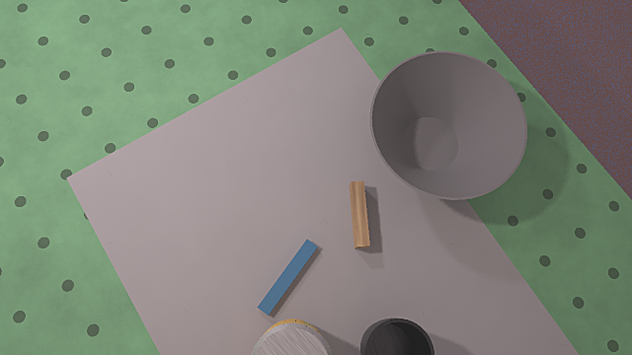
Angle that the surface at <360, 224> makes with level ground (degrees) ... 1
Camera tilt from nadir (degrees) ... 15
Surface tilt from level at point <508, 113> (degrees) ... 57
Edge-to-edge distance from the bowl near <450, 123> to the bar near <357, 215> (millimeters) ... 41
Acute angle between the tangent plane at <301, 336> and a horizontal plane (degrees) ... 0
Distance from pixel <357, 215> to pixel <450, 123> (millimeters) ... 170
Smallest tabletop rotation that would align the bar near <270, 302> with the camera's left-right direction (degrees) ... 54
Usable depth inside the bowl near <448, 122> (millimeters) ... 70
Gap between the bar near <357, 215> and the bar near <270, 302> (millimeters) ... 43
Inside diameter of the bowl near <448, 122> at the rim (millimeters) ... 167
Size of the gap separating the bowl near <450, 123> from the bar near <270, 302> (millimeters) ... 121
